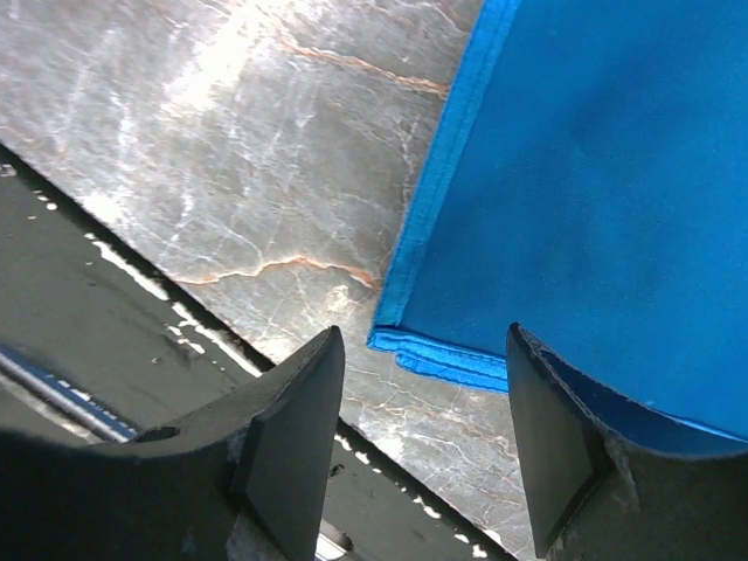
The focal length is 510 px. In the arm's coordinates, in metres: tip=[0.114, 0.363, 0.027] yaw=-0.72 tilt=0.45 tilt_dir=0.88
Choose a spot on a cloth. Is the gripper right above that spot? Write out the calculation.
Cloth: at (667, 210)
Going straight down, the gripper lands at: (426, 311)
Error right in the image ≈ 0.071 m
Error up in the image ≈ 0.034 m
Image right, in the arm's axes = (cos(yaw), sin(yaw)) = (cos(-0.72), sin(-0.72)) = (0.752, -0.659)
Image up, in the arm's axes = (-sin(yaw), cos(yaw)) = (0.659, 0.752)
Move = error right × image right + error up × image up = 0.071 × (0.752, -0.659) + 0.034 × (0.659, 0.752) = (0.076, -0.021) m
New position = tip + move = (0.114, 0.363) + (0.076, -0.021) = (0.190, 0.342) m
Length of the move = √(0.076² + (-0.021)²) = 0.079 m
Lined up (within 0.02 m)? 0.079 ≥ 0.02, so no
